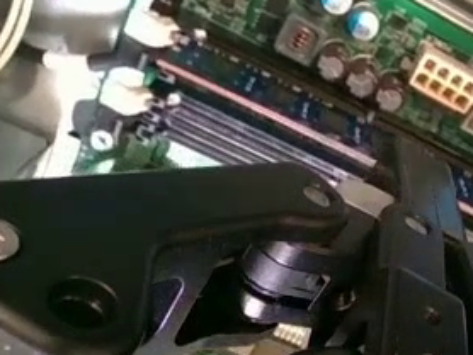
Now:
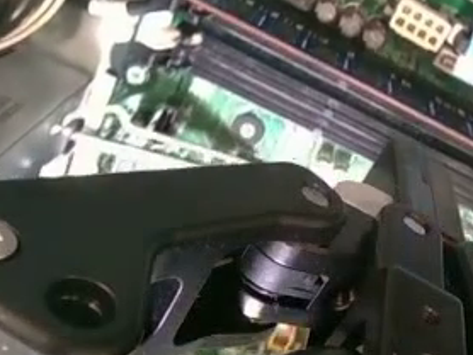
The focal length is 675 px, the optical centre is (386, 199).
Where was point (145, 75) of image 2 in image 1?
[113, 141]
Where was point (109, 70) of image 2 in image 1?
[72, 132]
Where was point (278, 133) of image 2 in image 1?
hidden
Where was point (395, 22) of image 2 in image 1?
[416, 80]
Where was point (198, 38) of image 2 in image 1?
[175, 97]
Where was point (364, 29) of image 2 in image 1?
[378, 88]
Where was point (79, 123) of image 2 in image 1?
hidden
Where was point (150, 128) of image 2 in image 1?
hidden
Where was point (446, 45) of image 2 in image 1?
out of view
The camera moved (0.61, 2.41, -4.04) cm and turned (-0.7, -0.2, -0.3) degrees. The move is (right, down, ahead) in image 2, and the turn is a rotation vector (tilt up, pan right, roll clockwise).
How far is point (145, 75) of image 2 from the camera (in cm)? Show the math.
Same point in image 1: (113, 141)
Lens distortion: small
Without the rotation = (113, 141) rotated by (0.7, 0.2, 0.3) degrees = (116, 131)
Parallax in y = 131 − 75 = 56 px
Pixels from centre = 131 − 199 = -68 px
Depth = (focal length × move down − pixels from centre × move ahead) ÷ parallax = (675 × 2.41 − (-68) × (-4.04)) ÷ 56 = (1626.75 − 274.72) ÷ 56 = 1352.03 ÷ 56 = 24.1 cm
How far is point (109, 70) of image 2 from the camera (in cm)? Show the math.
Same point in image 1: (72, 132)
Lens distortion: small
Without the rotation = (72, 132) rotated by (0.7, 0.2, 0.3) degrees = (75, 122)
Parallax in y = 122 − 70 = 52 px
Pixels from centre = 122 − 199 = -77 px
Depth = (focal length × move down − pixels from centre × move ahead) ÷ parallax = (675 × 2.41 − (-77) × (-4.04)) ÷ 52 = (1626.75 − 311.08) ÷ 52 = 1315.67 ÷ 52 = 25.3 cm
